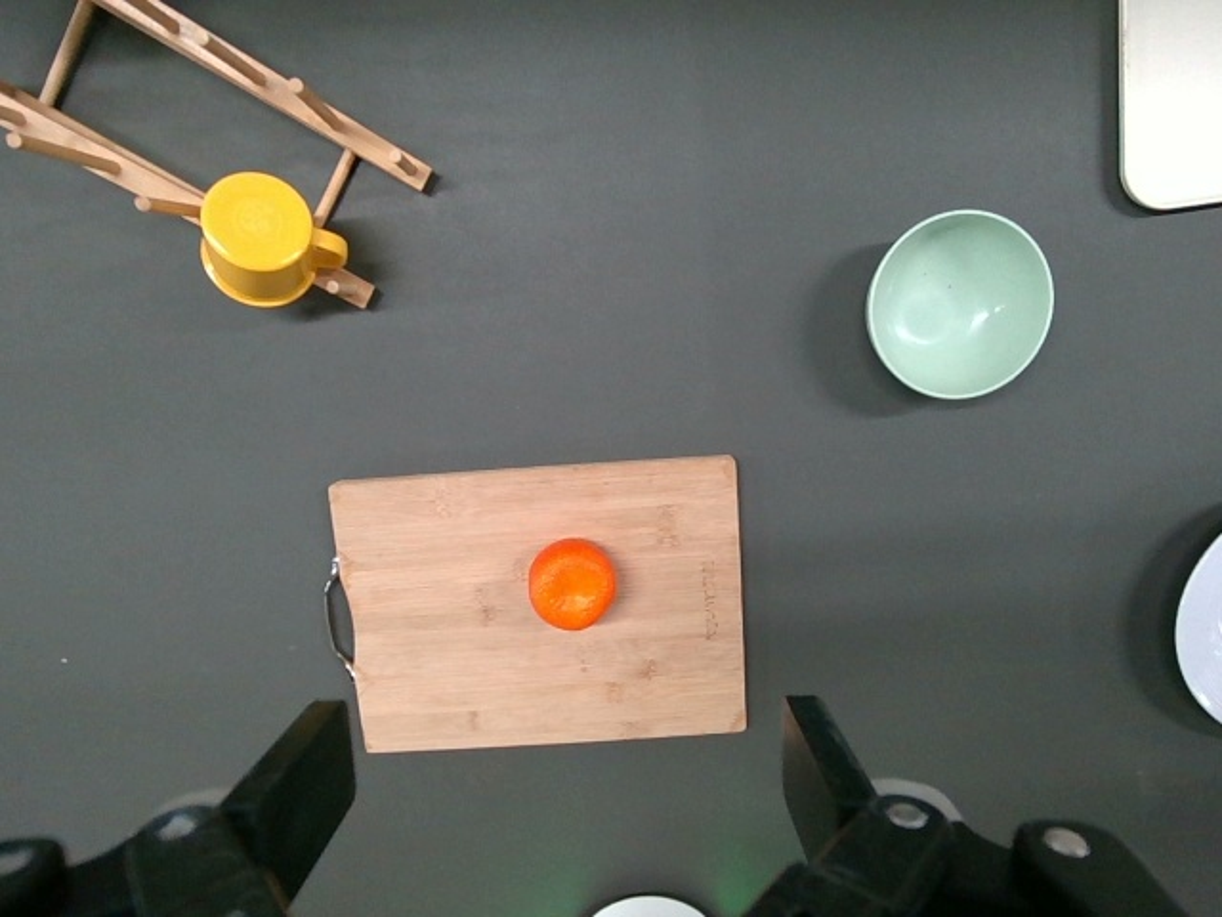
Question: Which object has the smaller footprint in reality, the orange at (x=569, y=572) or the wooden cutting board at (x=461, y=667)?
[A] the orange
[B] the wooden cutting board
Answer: [A]

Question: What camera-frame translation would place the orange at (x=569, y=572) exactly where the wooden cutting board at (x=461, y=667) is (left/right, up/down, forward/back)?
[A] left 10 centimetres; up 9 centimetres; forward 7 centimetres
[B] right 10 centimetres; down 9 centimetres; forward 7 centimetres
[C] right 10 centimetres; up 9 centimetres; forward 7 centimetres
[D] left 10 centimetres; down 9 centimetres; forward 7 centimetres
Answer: [D]

